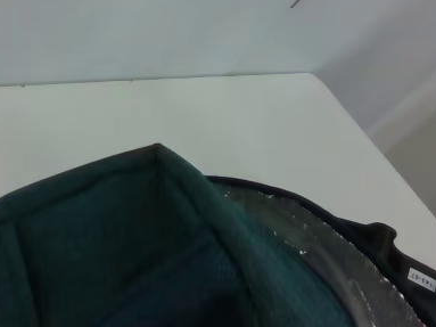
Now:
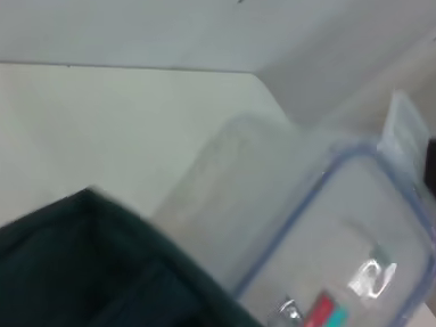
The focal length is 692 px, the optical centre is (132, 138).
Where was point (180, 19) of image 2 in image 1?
[233, 29]
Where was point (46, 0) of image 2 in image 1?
[106, 24]
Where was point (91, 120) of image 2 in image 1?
[153, 129]
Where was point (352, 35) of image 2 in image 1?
[409, 29]
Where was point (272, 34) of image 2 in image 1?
[326, 35]
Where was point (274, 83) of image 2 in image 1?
[333, 80]
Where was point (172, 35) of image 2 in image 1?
[226, 44]
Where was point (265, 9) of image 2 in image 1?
[317, 12]
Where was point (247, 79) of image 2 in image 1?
[304, 78]
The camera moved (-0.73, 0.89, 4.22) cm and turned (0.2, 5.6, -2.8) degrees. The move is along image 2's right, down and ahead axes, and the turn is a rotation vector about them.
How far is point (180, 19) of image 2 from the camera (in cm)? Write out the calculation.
In image 1: (233, 29)
Lens distortion: small
Without the rotation = (233, 29) rotated by (-0.2, -5.6, 2.8) degrees = (170, 36)
Shift in y = 36 - 19 = 17 px
Pixels from centre = 36 - 138 = -102 px
Depth = (focal length * move down - pixels from centre * move ahead) / shift = (692 * 0.89 - (-102) * 4.22) / 17 = (615.88 - (-430.44)) / 17 = 1046.32 / 17 = 61.5 cm
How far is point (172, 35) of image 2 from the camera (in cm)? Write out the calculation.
In image 1: (226, 44)
Lens distortion: small
Without the rotation = (226, 44) rotated by (-0.2, -5.6, 2.8) degrees = (162, 50)
Shift in y = 50 - 35 = 15 px
Pixels from centre = 50 - 138 = -88 px
Depth = (focal length * move down - pixels from centre * move ahead) / shift = (692 * 0.89 - (-88) * 4.22) / 15 = (615.88 - (-371.36)) / 15 = 987.24 / 15 = 65.8 cm
